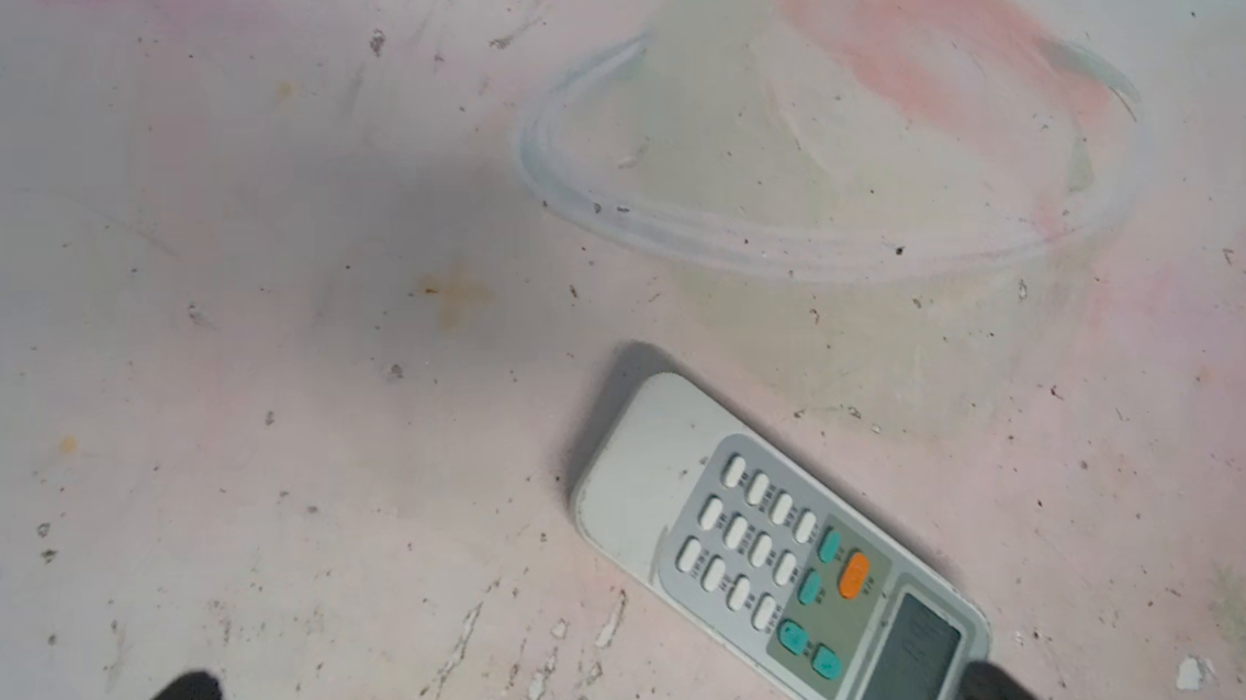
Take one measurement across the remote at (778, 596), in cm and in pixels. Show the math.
Actual size ≈ 5.5 cm
Endpoints: (736, 653), (847, 505)
Apparent size = √((847 - 736)² + (653 - 505)²) = 185 px
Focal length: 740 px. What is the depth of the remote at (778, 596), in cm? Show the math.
Depth = focal length × actual size / apparent size = 740 × 5.5 / 185 = 22.0 cm
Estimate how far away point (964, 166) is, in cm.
29.7
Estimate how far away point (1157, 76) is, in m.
0.33
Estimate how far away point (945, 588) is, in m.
0.23
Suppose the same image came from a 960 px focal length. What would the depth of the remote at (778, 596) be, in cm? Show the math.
Depth = focal length × actual size / apparent size = 960 × 5.5 / 185 = 28.5 cm
